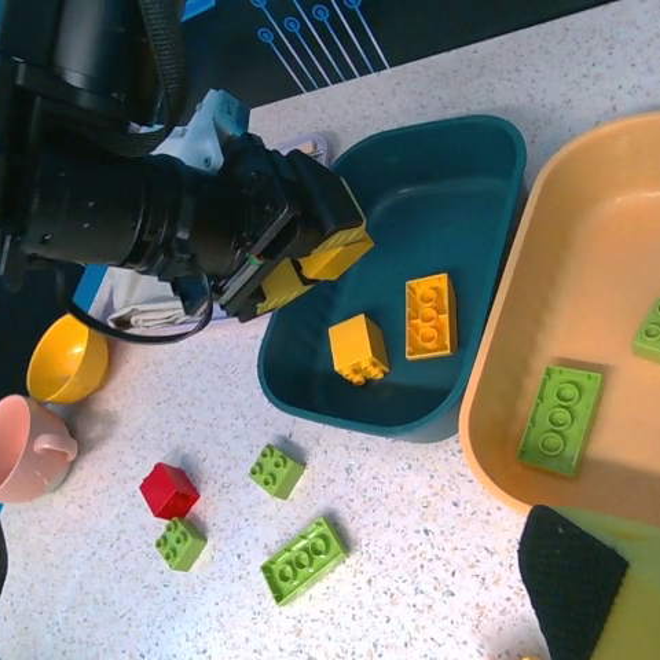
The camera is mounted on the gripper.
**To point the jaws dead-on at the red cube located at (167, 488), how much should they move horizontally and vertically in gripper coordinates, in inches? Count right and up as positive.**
-3.1, -10.0

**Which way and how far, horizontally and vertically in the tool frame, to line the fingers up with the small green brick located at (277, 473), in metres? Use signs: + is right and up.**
0.016, -0.209

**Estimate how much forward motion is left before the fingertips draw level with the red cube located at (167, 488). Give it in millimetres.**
291

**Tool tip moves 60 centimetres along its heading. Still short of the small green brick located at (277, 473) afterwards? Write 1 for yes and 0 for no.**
0

